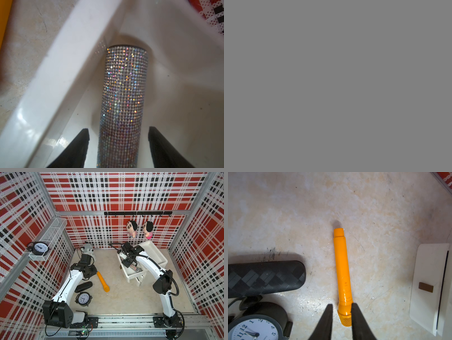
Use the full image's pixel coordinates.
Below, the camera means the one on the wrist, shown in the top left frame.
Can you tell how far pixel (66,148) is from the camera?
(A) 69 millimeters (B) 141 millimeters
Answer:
A
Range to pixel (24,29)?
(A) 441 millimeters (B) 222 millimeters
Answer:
B
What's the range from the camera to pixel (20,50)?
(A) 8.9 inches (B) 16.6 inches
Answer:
A
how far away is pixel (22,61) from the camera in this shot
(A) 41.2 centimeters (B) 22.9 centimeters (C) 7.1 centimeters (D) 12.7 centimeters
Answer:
B
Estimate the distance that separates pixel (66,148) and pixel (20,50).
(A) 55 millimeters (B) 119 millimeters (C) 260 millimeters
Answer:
C
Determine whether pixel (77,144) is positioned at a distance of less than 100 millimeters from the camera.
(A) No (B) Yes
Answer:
B
